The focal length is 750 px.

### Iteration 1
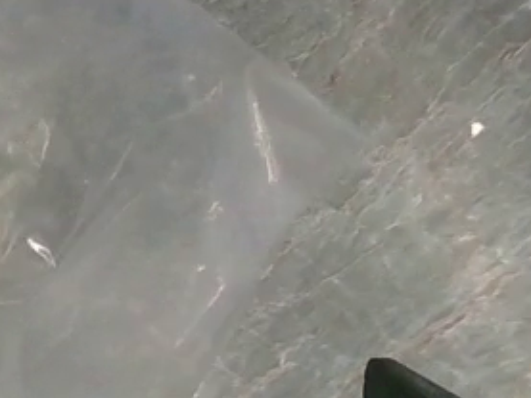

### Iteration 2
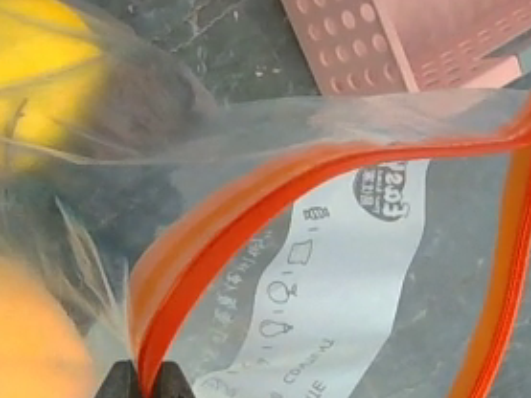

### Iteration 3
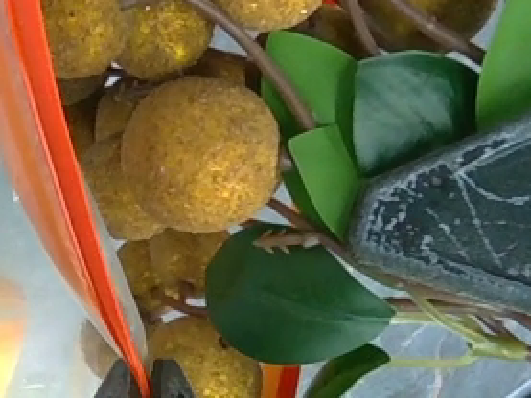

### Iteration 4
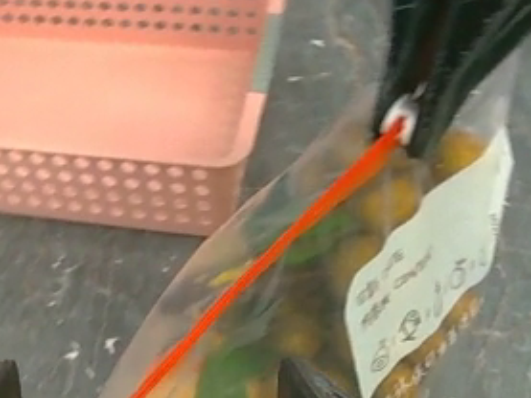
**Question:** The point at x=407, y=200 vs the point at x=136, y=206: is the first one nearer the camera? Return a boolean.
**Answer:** true

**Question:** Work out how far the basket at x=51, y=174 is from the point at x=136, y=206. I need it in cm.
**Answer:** 5.9 cm

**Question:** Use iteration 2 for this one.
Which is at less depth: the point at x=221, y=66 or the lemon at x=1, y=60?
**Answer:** the lemon at x=1, y=60

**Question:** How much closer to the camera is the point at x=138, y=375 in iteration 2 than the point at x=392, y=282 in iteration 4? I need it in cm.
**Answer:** 15.0 cm

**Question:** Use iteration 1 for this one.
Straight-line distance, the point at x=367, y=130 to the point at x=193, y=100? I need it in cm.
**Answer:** 5.8 cm

